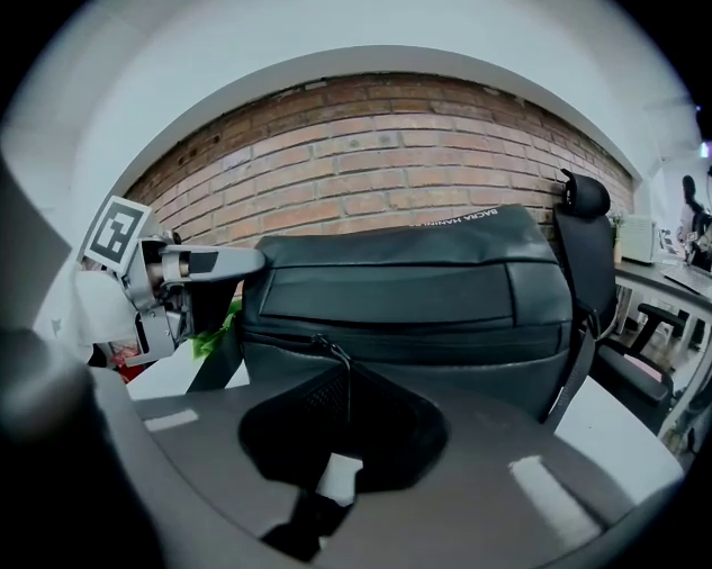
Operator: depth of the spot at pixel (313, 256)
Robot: ~14.9 cm
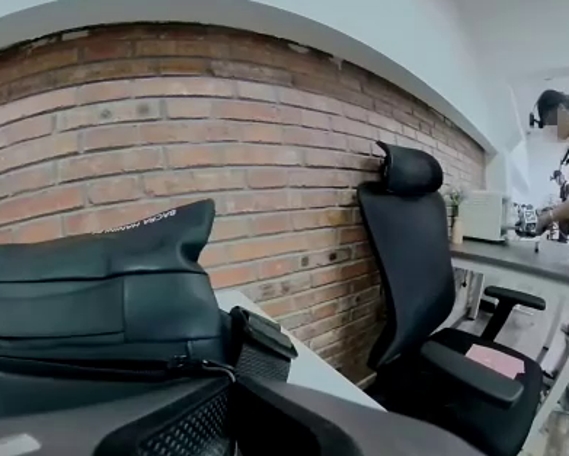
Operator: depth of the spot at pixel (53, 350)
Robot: ~7.2 cm
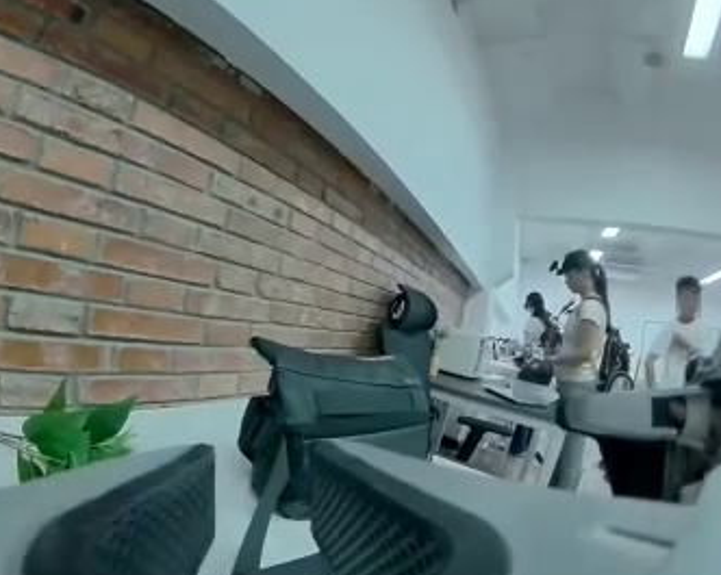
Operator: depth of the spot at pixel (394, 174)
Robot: ~95.9 cm
